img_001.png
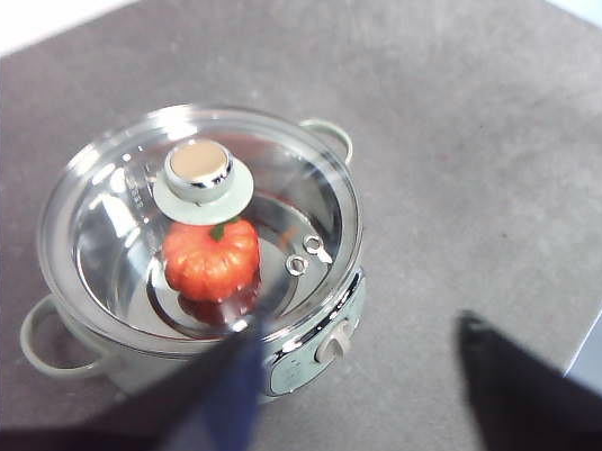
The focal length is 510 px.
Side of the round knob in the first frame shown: left.
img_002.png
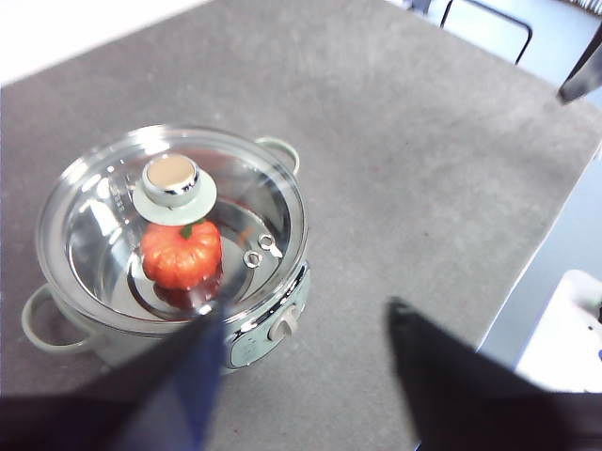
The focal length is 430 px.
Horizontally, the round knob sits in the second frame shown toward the left.
